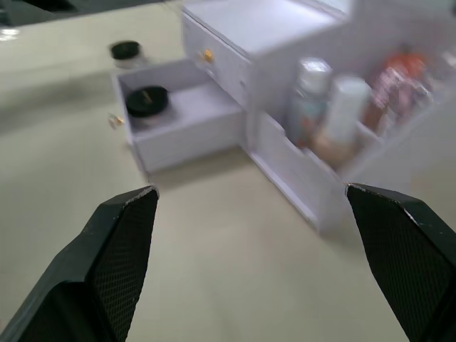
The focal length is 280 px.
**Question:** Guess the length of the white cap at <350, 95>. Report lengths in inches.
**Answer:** 2.0

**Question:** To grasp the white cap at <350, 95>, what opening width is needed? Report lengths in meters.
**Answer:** 0.024

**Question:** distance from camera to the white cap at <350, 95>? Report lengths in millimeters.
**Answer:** 199

